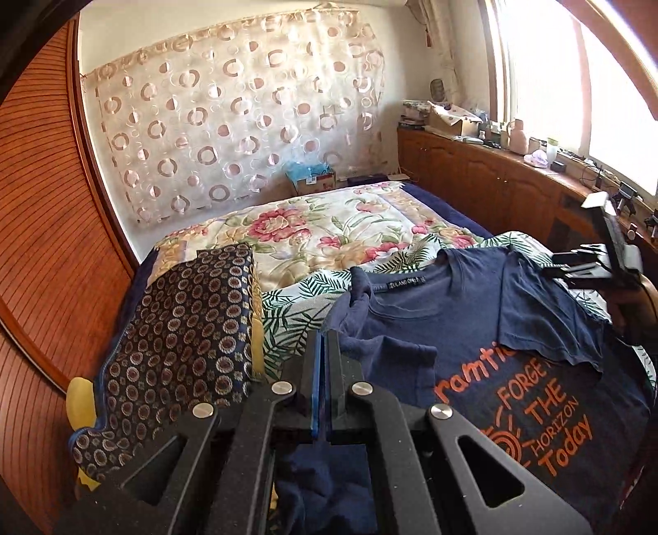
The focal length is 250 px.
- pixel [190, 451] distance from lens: 4.5 cm
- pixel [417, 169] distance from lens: 180.2 cm
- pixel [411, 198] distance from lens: 118.2 cm
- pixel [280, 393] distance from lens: 7.2 cm
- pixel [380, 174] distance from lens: 199.0 cm
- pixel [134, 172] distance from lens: 136.5 cm
